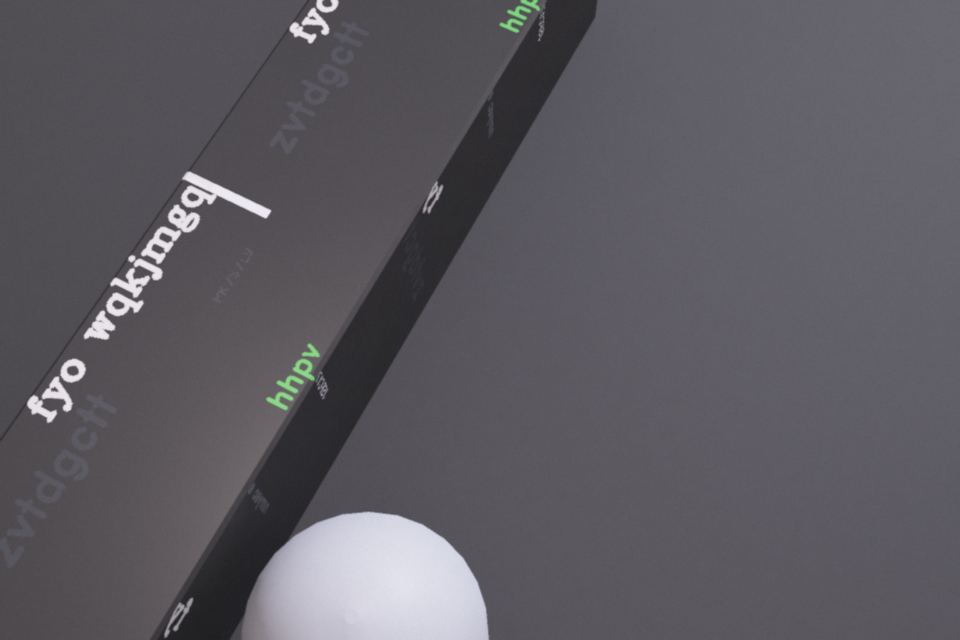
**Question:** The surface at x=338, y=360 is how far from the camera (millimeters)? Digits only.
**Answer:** 215

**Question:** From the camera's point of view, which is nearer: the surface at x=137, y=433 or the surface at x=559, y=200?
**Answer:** surface at x=137, y=433

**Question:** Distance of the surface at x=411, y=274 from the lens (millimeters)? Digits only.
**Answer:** 235

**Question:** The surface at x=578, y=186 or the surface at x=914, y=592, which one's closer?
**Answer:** surface at x=914, y=592

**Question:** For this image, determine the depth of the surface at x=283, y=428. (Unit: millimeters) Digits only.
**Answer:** 204

